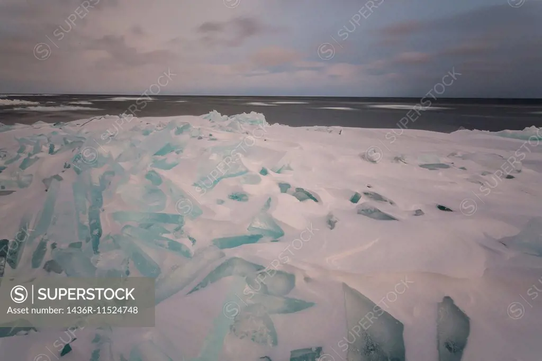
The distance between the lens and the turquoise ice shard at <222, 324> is 1.936 metres.
